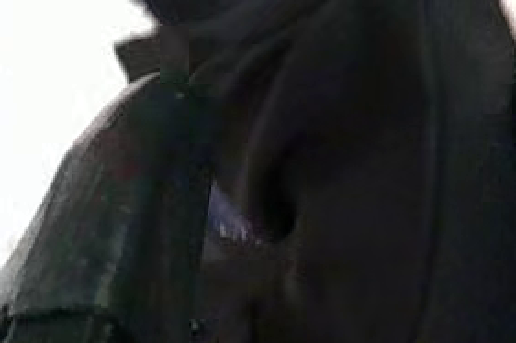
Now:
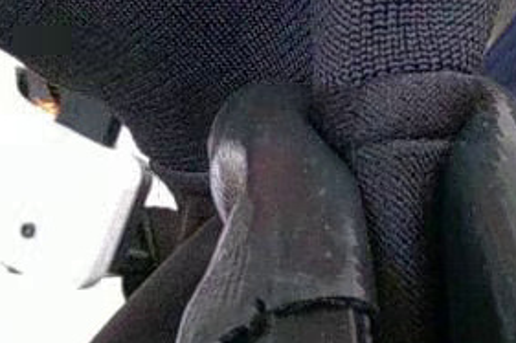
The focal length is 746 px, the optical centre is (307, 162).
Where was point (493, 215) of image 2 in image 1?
on the gripper
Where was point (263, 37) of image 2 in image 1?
moved
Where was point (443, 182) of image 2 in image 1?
on the gripper
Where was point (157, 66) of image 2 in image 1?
moved
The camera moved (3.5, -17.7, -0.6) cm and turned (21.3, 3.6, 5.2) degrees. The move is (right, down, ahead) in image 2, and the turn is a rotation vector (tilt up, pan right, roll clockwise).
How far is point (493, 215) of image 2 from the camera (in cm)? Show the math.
Match in image 1: it moves with the camera, so can't triangulate
Depth by eye ≈ 6.5 cm
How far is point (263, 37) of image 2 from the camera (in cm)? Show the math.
Match in image 1: it moved, so can't triangulate
Depth by eye ≈ 11.4 cm
